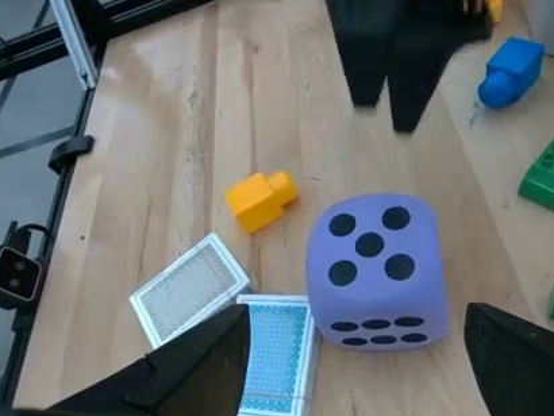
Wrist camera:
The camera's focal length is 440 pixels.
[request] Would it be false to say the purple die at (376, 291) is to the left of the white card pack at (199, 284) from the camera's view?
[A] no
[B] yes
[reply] [B] yes
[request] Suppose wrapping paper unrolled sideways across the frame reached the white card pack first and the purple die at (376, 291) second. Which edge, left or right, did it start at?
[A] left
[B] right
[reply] [A] left
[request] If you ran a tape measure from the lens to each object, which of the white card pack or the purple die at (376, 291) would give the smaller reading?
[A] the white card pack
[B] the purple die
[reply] [B] the purple die
